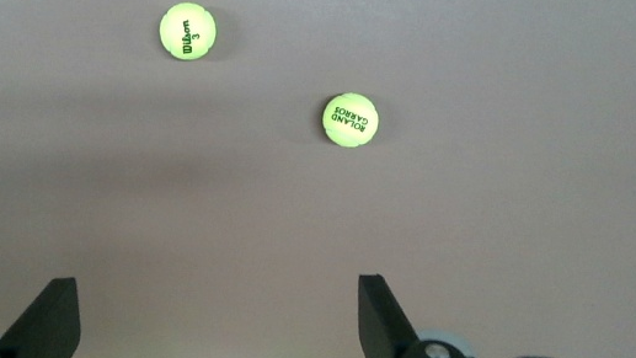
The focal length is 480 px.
Q: How much is the width of the tennis ball at [188, 30], in millimeters? A rough figure will do.
A: Close to 66 mm.
Q: Depth reading at the tennis ball at [188, 30], in millimeters? A rough figure will do.
A: It's 561 mm away.
